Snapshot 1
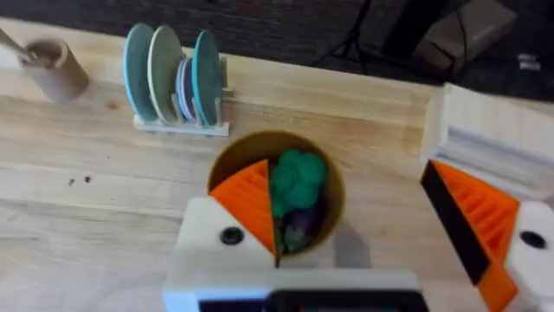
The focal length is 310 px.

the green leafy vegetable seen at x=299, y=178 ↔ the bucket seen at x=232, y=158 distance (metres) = 0.077
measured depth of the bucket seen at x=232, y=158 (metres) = 0.343
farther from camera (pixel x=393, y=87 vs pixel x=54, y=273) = pixel x=393, y=87
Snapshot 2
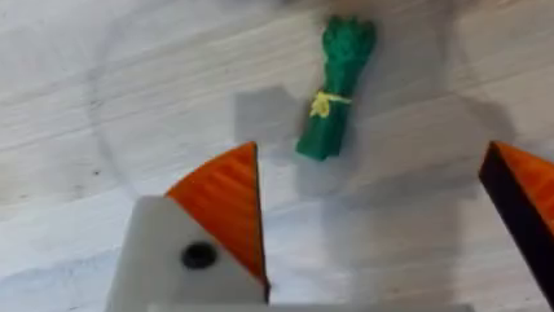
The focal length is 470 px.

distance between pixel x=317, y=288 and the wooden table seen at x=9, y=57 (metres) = 0.292
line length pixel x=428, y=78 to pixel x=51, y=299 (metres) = 0.350
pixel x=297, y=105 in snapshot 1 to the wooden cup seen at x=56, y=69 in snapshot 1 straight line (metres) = 0.321
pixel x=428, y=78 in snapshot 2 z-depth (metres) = 0.322
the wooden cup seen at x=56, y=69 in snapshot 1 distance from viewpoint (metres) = 0.396
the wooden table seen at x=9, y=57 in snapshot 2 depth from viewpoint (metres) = 0.346
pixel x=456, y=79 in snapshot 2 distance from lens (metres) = 0.320
